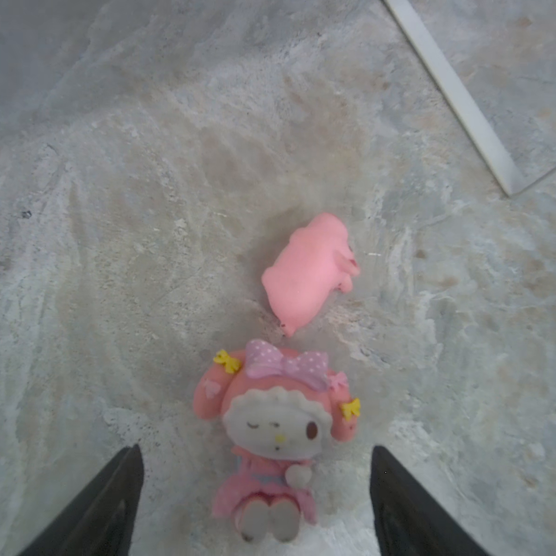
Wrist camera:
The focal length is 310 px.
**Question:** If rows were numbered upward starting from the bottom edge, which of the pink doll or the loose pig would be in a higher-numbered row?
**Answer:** The loose pig.

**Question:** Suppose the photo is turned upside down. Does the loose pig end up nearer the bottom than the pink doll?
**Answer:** Yes.

